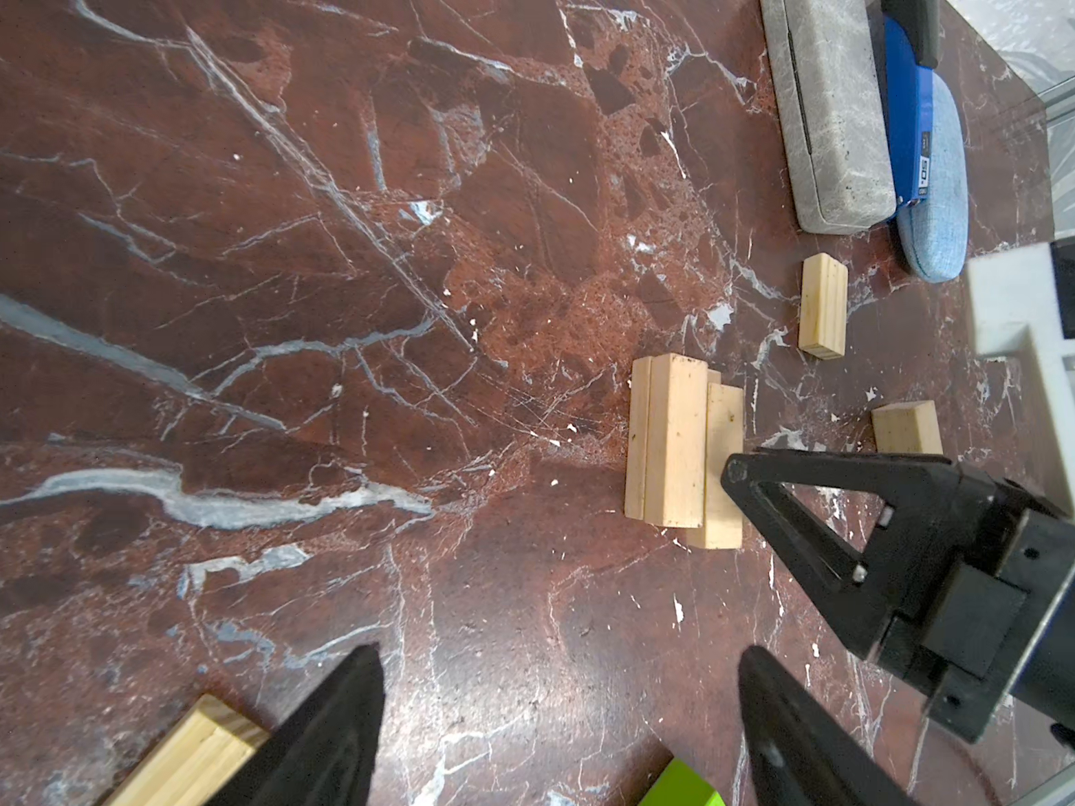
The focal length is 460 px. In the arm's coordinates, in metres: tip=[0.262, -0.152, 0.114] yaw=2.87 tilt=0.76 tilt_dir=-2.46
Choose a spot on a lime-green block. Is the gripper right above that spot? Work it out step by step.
Lime-green block: at (676, 795)
Spot straight below the gripper: (433, 578)
Error right in the image ≈ 0.112 m
Error up in the image ≈ -0.102 m
Image right, in the arm's axes = (cos(yaw), sin(yaw)) = (cos(2.87), sin(2.87)) = (-0.963, 0.268)
Image up, in the arm's axes = (-sin(yaw), cos(yaw)) = (-0.268, -0.963)
Move = error right × image right + error up × image up = 0.112 × (-0.963, 0.268) + (-0.102) × (-0.268, -0.963) = (-0.081, 0.128) m
Target = tip + move = (0.262, -0.152) + (-0.081, 0.128) = (0.181, -0.024) m
Length of the move = √((-0.081)² + 0.128²) = 0.151 m
Lined up (within 0.02 m)? 0.151 ≥ 0.02, so no
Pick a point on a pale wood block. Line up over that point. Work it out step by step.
Pale wood block: at (906, 425)
Spot straight below the gripper: (433, 578)
Error right in the image ≈ 0.319 m
Error up in the image ≈ 0.069 m
Image right, in the arm's axes = (cos(yaw), sin(yaw)) = (cos(2.87), sin(2.87)) = (-0.963, 0.268)
Image up, in the arm's axes = (-sin(yaw), cos(yaw)) = (-0.268, -0.963)
Move = error right × image right + error up × image up = 0.319 × (-0.963, 0.268) + 0.069 × (-0.268, -0.963) = (-0.326, 0.019) m
Target = tip + move = (0.262, -0.152) + (-0.326, 0.019) = (-0.064, -0.133) m
Length of the move = √((-0.326)² + 0.019²) = 0.327 m
Lined up to begin with (within 0.02 m)? 0.327 ≥ 0.02, so no
